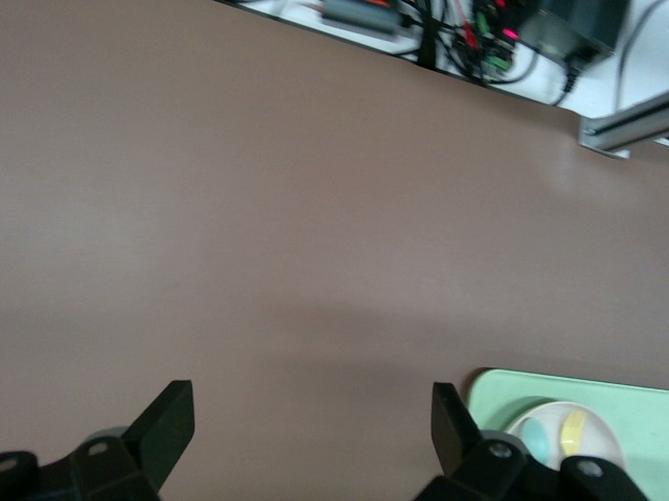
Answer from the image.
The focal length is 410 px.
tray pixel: [491, 388]
